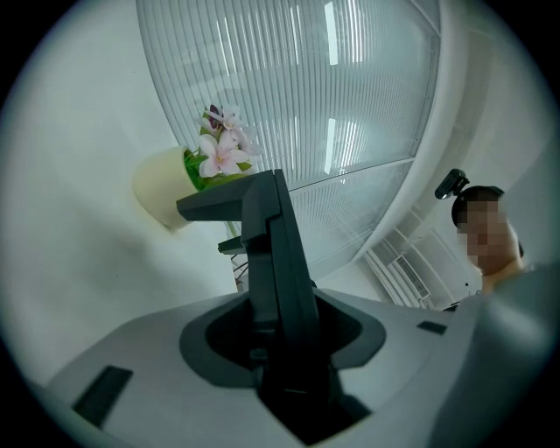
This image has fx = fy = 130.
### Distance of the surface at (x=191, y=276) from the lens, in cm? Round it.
19 cm

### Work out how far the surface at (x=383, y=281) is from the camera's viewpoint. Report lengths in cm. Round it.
201 cm

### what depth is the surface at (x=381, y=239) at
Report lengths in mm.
2389 mm

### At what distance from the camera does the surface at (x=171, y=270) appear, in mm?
148 mm

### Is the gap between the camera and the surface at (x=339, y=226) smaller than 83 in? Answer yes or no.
yes

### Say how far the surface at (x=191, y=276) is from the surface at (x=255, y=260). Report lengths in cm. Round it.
17 cm

